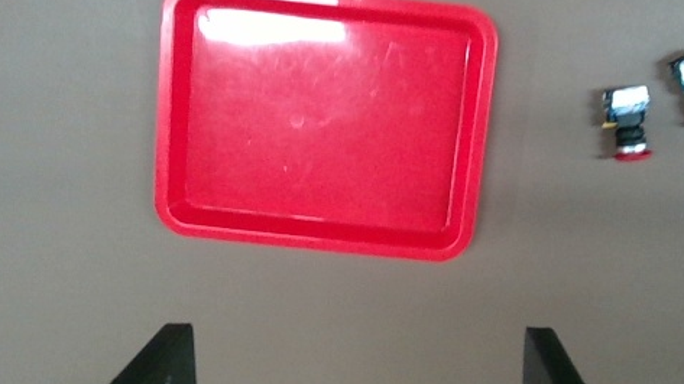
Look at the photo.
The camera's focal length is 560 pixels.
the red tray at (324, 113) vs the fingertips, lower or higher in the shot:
higher
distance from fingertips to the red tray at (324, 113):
44.6 centimetres
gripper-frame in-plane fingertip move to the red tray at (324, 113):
left 6.5 centimetres, up 6.2 centimetres
